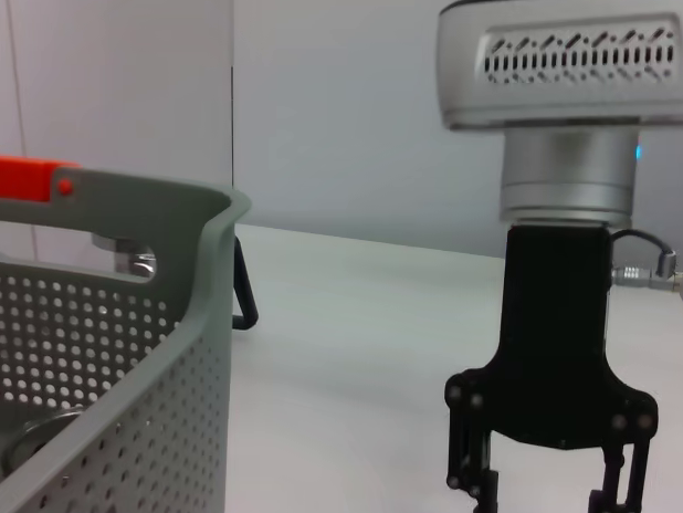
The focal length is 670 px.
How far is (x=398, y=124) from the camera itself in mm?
877

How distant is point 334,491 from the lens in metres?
0.42

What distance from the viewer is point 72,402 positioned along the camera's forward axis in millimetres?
425

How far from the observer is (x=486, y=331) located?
2.112ft

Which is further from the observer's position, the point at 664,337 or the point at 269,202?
the point at 269,202

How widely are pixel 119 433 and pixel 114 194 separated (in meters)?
0.18

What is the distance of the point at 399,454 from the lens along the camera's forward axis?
1.499 ft

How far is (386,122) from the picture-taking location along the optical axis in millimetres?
878

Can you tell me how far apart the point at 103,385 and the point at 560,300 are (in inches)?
11.30

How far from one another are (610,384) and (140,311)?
0.26m

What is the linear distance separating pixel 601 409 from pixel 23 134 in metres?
0.49

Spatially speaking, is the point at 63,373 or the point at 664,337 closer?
the point at 63,373

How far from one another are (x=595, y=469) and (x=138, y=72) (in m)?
0.56

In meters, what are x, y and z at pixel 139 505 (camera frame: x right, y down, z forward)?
(-0.079, 0.098, 0.264)

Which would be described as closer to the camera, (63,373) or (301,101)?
(63,373)

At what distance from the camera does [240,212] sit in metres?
0.32

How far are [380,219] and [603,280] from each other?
670 mm

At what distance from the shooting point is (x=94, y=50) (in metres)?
0.63

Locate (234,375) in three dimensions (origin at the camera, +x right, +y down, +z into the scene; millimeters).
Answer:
(-86, 96, 541)

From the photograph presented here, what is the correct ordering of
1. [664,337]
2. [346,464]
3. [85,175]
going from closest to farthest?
[85,175] < [346,464] < [664,337]

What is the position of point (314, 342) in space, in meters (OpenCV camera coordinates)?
(-0.024, 0.077, 0.602)

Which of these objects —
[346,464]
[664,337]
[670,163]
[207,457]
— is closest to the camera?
[207,457]

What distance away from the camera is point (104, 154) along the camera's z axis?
0.66m
